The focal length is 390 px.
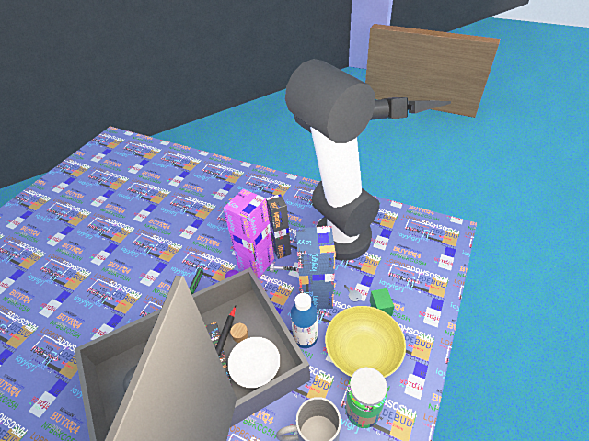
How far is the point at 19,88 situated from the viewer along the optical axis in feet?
7.541

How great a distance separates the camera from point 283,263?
98.0cm

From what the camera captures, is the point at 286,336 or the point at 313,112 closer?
the point at 313,112

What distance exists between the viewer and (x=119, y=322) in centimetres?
88.8

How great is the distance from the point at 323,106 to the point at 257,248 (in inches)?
14.82

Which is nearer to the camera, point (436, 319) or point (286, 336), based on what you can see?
point (286, 336)

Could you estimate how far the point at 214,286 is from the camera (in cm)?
85.2

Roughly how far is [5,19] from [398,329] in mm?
2515

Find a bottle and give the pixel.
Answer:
(304, 322)

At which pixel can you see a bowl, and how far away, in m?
(254, 362), 0.800 m

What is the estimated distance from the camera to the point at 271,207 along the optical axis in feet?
2.843

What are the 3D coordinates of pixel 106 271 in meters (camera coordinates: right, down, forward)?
(-0.474, 0.128, 0.989)

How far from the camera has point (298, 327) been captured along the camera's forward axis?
0.761 meters

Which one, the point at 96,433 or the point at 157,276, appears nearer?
the point at 96,433

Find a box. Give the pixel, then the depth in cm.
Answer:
(279, 225), 90.5 cm

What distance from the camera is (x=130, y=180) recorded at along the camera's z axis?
123.3 centimetres

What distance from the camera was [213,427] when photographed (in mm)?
515

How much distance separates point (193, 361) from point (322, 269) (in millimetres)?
389

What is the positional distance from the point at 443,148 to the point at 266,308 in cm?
219.0

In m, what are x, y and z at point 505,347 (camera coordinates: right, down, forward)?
(0.903, 0.545, 1.672)
